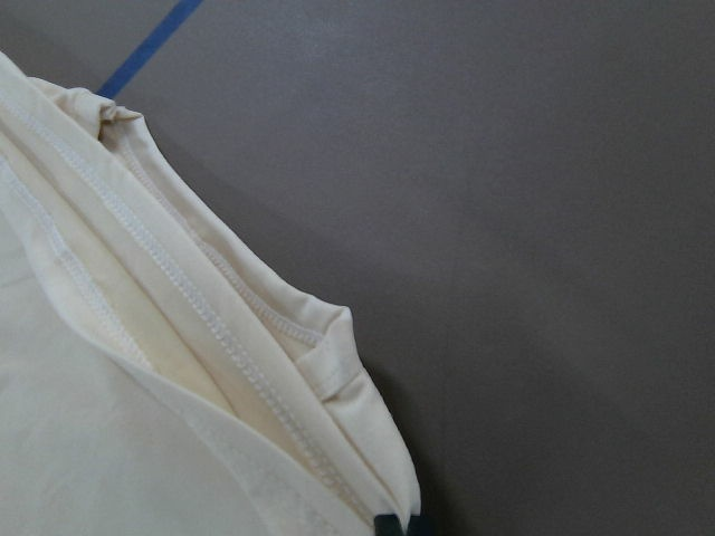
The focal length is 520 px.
Distance to the point at 250,236 exceeds distance to the point at 695,248 by how much (cm)? Return JSON.
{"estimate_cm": 4}
Distance between the point at 70,376 and the point at 632,317 please
(in cm) Return JSON.
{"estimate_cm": 23}
How far is the point at 632,317 from where the picture was taken (cm)? Return JSON.
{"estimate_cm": 19}
